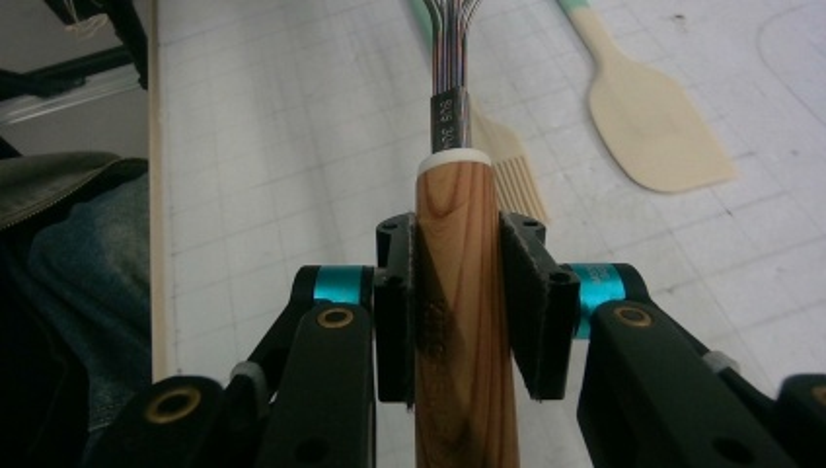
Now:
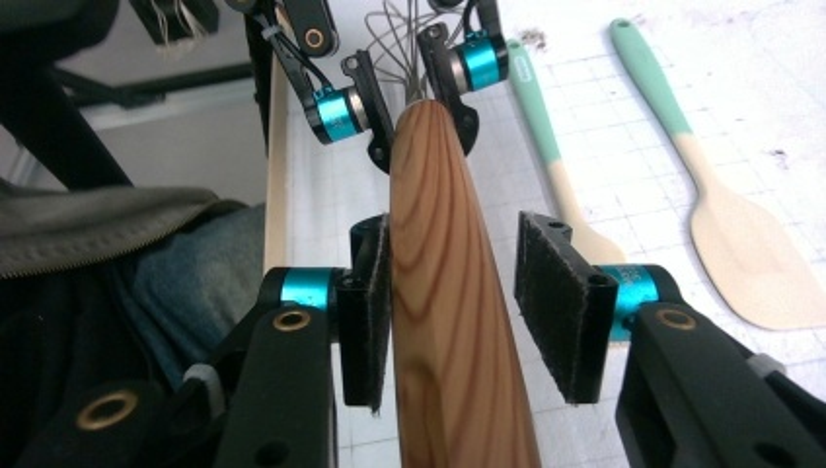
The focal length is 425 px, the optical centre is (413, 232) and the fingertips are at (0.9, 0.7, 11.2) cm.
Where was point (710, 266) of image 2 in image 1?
[609, 139]
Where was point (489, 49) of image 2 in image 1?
out of view
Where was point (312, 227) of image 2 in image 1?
[189, 159]
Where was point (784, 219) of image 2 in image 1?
[683, 82]
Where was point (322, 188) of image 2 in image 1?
[198, 117]
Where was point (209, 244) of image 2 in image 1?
[108, 207]
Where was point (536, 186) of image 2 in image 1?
[429, 83]
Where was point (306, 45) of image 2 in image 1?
out of view
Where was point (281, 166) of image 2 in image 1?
[157, 102]
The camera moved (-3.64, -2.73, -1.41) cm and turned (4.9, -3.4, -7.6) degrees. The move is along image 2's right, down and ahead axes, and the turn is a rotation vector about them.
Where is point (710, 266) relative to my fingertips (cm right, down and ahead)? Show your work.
Same point in image 1: (609, 139)
Lens distortion: small
Corrected for the turn = (609, 139) rotated by (-4.9, 3.4, 7.6) degrees = (646, 203)
Parallax in x = 646 - 710 = -64 px
Pixels from centre = 646 - 413 = 233 px
Depth = (focal length * move right - pixels from centre * move ahead) / parallax = (425 * (-3.64) - 233 * (-1.41)) / (-64) = (-1547 - (-328.53)) / (-64) = -1218.47 / (-64) = 19.0 cm
Right of the camera ~ 13.4 cm
Down from the camera ~ 1.5 cm
From the fingertips = (right, down, depth) - fingertips = (13.4, 1.5, 19.0) - (0.9, 0.7, 11.2) = (12.5, 0.8, 7.8) cm
Would closing now pinch that exact spot? no
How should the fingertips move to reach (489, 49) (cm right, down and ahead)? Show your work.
Same point in image 1: out of view, so can't triangulate
Depth by eye ~ 12.8 cm
Right of the camera = (x - centre x) * depth / focal length = (489 - 413) * 12.8 / 425 = 2.3 cm
Down from the camera = (y - centre y) * depth / focal length = (49 - 232) * 12.8 / 425 = -5.5 cm
From the fingertips = (right, down, depth) - fingertips = (2.3, -5.5, 12.8) - (0.9, 0.7, 11.2) = (1.4, -6.2, 1.6) cm
Would closing now pinch that exact spot? no
